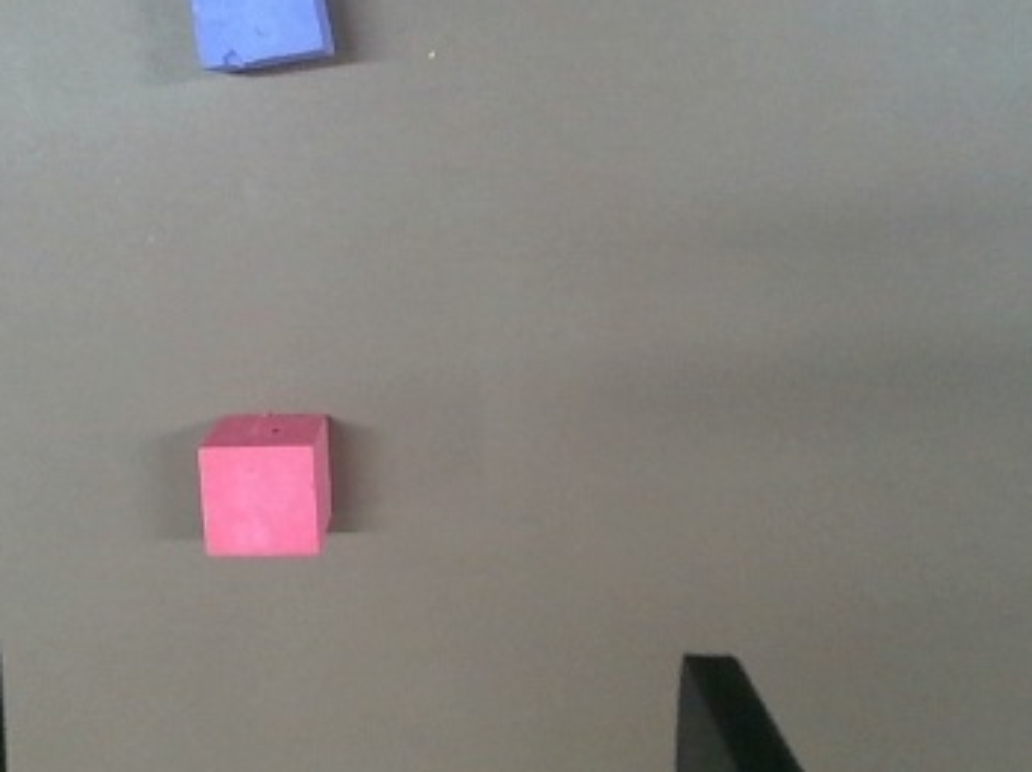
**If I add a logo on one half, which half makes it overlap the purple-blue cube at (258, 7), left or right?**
left

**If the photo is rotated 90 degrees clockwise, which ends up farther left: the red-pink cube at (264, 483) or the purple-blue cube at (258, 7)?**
the red-pink cube

